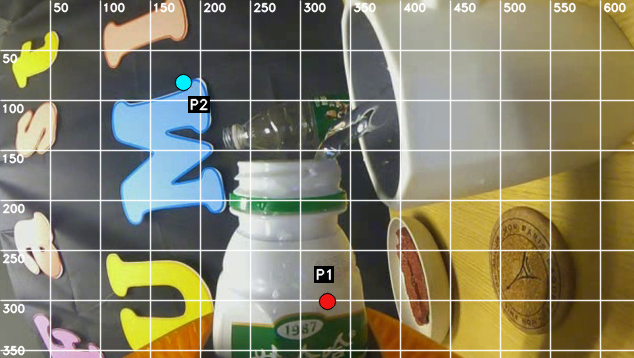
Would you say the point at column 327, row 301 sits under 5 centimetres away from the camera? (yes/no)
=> No
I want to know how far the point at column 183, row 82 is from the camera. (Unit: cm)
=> Around 76.9 centimetres.
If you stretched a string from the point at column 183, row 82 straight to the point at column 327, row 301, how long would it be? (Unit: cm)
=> The distance is about 81.6 centimetres.
